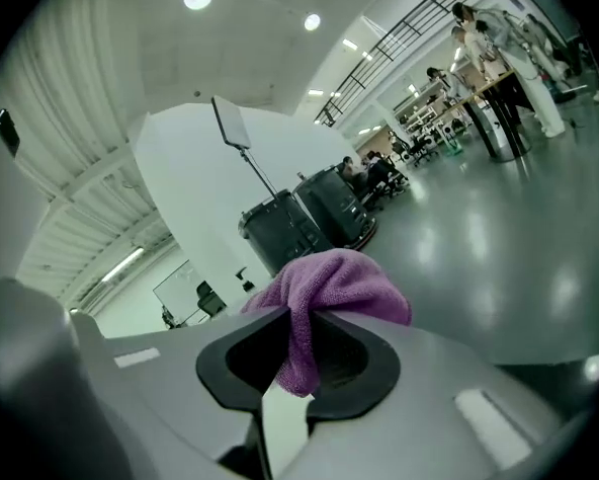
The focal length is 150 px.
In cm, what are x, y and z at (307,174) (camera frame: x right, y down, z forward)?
(11.3, -96.8, 214.1)

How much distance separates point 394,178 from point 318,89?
14.769 feet

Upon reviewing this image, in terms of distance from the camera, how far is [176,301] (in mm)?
2298

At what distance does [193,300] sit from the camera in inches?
95.97

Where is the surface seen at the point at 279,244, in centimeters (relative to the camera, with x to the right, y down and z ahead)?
(-15.7, 3.7, 120.4)

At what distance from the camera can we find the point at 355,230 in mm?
1664

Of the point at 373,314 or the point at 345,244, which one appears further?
the point at 345,244

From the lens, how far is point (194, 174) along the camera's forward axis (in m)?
1.001

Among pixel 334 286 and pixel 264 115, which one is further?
pixel 264 115

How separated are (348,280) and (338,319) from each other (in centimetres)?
3.0

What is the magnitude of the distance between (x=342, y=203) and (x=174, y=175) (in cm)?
160.9

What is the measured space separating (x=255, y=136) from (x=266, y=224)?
5.628 ft

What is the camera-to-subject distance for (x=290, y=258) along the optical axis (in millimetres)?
1208

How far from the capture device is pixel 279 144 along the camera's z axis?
2143 mm

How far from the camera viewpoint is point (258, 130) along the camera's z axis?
6.847ft

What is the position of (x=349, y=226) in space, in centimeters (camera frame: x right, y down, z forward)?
(56.0, -15.0, 165.1)

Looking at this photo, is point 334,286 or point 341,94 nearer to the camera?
point 334,286

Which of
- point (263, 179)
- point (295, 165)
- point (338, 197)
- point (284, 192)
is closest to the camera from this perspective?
point (263, 179)

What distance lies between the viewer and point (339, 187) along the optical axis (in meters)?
1.715

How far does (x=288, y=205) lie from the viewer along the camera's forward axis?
4.183 ft

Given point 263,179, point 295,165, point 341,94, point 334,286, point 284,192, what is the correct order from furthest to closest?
point 341,94
point 295,165
point 284,192
point 263,179
point 334,286

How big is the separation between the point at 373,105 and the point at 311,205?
4389mm

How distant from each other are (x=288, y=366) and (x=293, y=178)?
2106 mm
